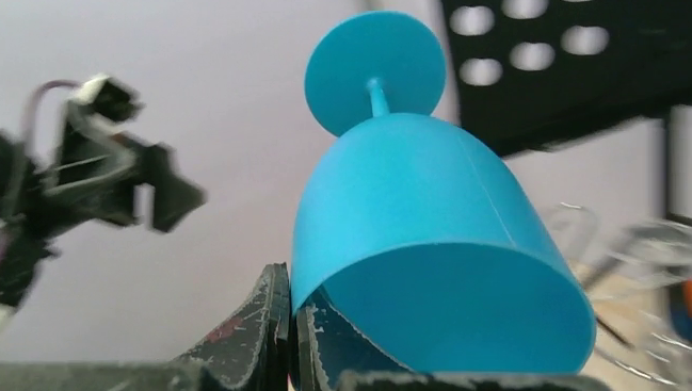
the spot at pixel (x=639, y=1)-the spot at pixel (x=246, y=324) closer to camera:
The spot at pixel (x=246, y=324).
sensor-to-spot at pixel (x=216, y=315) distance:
93.2cm.
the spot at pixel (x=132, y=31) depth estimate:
74.4cm.
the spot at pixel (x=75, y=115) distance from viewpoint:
38.4cm.
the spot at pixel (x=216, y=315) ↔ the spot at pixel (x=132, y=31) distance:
56.4cm.
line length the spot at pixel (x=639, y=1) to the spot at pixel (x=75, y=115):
47.5cm.
